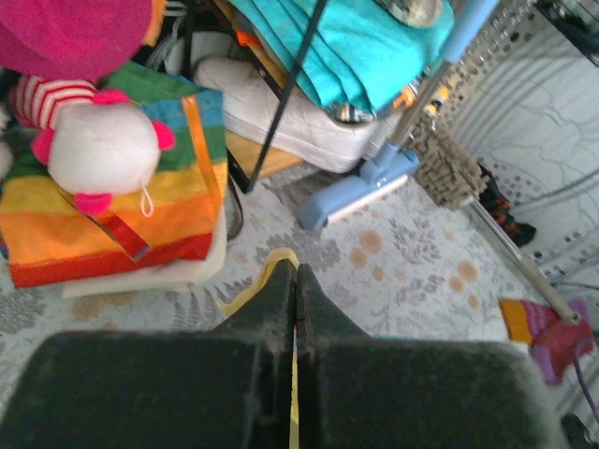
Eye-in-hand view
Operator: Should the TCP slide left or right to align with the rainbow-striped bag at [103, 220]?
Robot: Left.
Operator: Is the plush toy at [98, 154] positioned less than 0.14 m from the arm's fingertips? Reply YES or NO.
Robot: NO.
